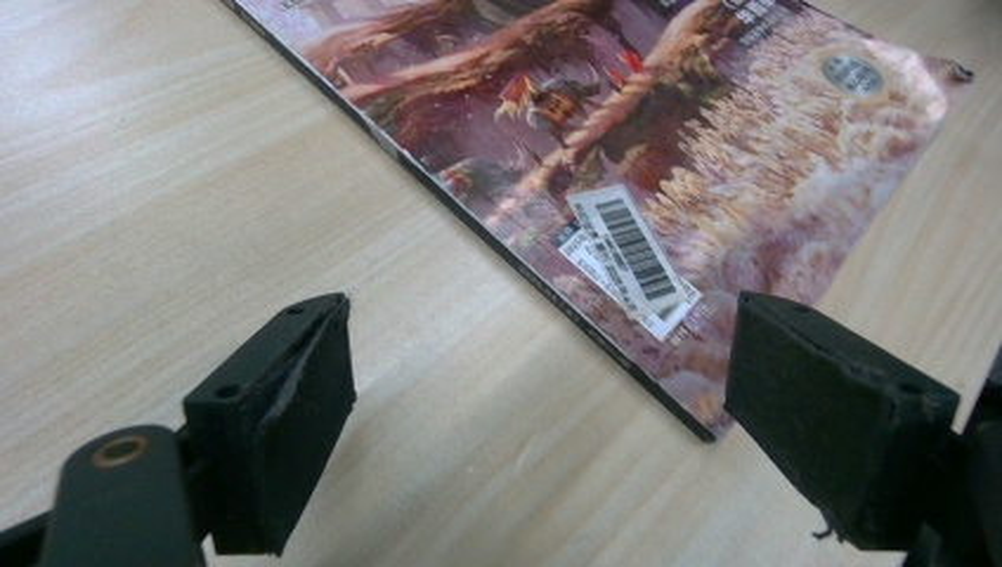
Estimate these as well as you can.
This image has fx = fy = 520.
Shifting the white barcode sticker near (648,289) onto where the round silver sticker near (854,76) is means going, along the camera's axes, 10.0 cm right, 8.3 cm up and 6.3 cm forward.
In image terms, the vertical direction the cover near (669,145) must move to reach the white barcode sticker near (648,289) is down.
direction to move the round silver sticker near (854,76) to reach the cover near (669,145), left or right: left
